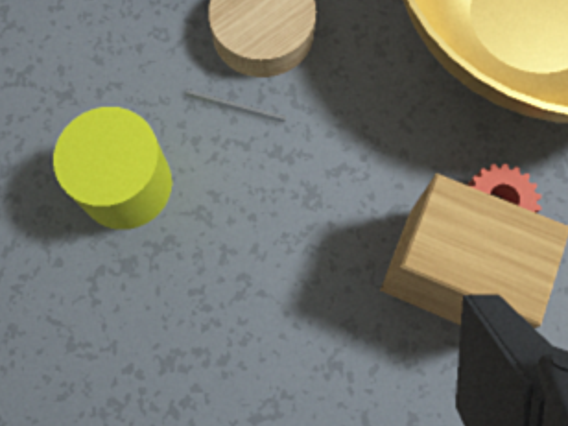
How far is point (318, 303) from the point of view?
37.5 centimetres

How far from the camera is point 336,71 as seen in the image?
0.407 metres

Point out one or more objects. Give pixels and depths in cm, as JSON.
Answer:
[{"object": "cylinder", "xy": [113, 166], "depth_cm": 34.1}, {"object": "block", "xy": [474, 253], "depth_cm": 31.2}]

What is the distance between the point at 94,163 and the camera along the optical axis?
1.119 feet

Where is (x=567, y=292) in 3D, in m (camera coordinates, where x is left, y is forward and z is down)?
(-0.143, 0.377, 0.039)

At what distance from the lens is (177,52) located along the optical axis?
0.409m

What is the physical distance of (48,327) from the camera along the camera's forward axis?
0.370m

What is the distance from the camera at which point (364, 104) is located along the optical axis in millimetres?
402

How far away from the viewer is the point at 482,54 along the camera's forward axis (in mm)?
404

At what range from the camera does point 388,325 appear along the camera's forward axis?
37.2cm
